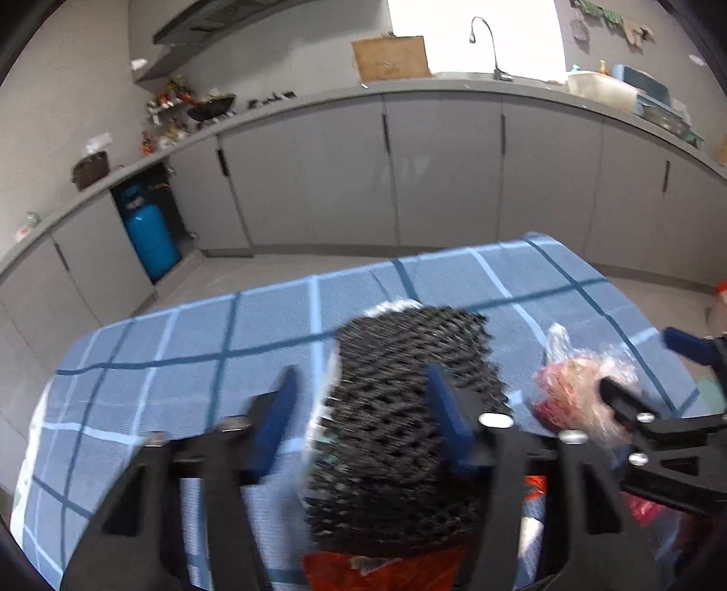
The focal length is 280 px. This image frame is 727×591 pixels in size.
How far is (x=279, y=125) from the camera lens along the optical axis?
981mm

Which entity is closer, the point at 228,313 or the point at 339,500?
the point at 339,500

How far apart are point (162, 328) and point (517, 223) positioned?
1.173 metres

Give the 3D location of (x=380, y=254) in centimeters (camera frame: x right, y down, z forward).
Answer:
(9.2, -20.2, 127.2)

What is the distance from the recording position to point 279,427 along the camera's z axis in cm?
7.9

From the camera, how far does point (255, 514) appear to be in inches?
5.66

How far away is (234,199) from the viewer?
128.2cm

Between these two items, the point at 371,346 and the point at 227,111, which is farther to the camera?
the point at 227,111

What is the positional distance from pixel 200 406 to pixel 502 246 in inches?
16.29

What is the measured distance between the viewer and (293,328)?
0.934 ft

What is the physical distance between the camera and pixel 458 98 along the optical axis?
74.8 centimetres

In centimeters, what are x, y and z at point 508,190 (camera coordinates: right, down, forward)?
(56.4, -41.0, 90.7)

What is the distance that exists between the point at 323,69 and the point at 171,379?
5.560 ft

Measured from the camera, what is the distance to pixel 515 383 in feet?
0.651

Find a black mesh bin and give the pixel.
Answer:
[400, 409]

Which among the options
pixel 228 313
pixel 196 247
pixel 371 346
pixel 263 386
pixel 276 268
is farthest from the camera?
pixel 196 247

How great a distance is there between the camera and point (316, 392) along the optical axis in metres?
0.221
